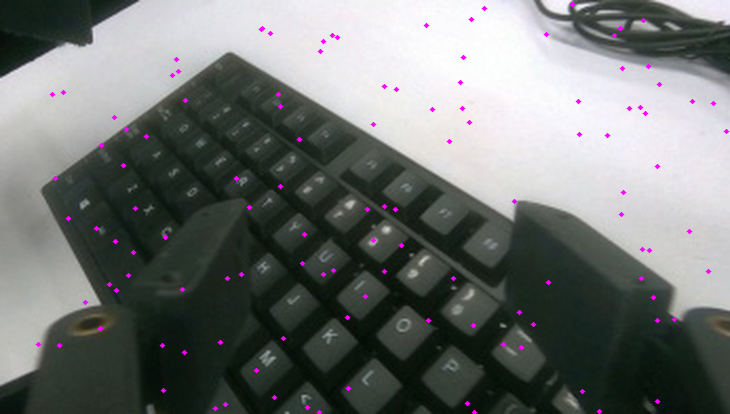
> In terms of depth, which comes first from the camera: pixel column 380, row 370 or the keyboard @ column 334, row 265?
pixel column 380, row 370
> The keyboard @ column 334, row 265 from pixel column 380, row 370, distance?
I get 0.039 m.
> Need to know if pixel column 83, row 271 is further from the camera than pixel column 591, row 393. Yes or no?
yes
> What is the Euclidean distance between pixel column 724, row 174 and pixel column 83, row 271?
Somewhere around 0.269 m.
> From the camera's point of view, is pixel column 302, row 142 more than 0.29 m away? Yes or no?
no
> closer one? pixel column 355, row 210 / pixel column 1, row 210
Pixel column 355, row 210 is nearer.
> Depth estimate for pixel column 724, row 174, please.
Estimated at 0.179 m.
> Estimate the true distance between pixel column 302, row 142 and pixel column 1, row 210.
Estimated: 0.181 m.
